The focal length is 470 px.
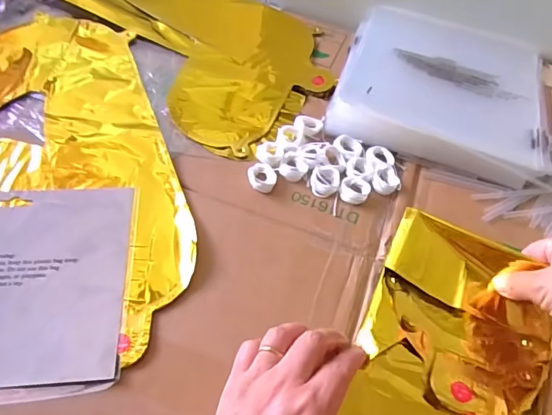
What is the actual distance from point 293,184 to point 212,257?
10.9 cm

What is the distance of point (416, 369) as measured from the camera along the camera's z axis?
358mm

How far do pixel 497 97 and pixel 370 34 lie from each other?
16.4cm

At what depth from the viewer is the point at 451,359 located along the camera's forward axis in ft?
1.16

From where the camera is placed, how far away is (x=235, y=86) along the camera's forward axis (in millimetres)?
520

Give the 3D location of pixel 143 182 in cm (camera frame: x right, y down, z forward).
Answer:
(-11.9, -2.2, 42.6)

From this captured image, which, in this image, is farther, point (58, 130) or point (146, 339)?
point (58, 130)

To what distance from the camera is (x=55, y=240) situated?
39.1 centimetres

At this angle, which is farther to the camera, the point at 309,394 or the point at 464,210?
the point at 464,210

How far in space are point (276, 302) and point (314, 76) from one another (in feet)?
0.93

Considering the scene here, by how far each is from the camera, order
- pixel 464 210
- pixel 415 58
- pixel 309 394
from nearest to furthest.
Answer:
1. pixel 309 394
2. pixel 464 210
3. pixel 415 58

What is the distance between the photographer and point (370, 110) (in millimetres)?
475

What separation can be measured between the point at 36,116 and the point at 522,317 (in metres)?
0.48

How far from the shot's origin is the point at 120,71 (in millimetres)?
523

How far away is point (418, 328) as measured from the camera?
36.2 cm

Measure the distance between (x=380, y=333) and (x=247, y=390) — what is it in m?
0.12

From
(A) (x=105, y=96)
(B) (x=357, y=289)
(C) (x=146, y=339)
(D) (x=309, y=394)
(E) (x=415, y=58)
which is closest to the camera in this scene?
(D) (x=309, y=394)

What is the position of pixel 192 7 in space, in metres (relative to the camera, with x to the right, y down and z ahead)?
(-0.118, -0.283, 0.676)

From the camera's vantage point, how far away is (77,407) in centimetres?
32.0

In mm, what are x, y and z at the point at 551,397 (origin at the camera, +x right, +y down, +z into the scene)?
(204, 141, 346)

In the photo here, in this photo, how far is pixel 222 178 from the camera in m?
0.44

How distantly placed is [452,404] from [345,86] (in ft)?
1.04

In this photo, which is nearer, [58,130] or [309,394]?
[309,394]
